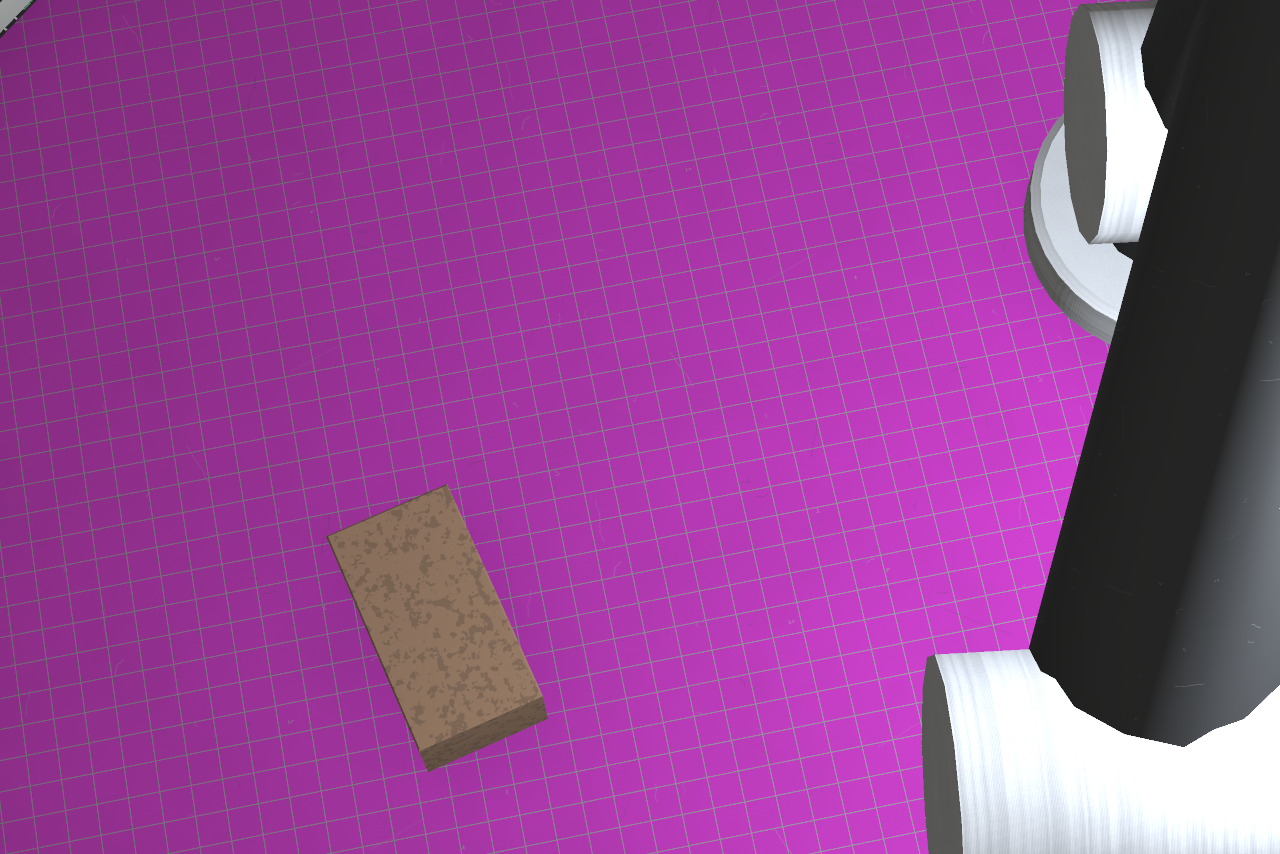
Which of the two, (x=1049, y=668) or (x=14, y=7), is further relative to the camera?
(x=14, y=7)

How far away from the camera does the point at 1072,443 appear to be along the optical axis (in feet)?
3.82

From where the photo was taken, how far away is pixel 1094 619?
0.76 meters

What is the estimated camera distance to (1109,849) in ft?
2.44

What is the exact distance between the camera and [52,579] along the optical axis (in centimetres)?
115.1

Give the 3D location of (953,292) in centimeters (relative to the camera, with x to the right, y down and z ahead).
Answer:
(14.4, -6.2, 118.9)

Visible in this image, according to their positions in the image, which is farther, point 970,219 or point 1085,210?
point 970,219

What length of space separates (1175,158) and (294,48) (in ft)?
1.95

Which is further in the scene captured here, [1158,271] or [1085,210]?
[1085,210]

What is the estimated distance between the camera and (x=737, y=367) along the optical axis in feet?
3.87

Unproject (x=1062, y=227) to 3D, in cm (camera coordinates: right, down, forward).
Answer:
(19.0, -9.0, 116.1)

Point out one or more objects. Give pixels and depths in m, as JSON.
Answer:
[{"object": "box", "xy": [438, 627], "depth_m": 1.095}]

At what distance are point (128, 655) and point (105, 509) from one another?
69mm

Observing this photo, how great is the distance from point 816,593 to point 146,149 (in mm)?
380

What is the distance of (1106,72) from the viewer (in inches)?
41.00

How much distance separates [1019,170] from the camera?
3.966ft

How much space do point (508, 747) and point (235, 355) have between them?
223 millimetres

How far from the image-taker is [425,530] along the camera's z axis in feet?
3.64
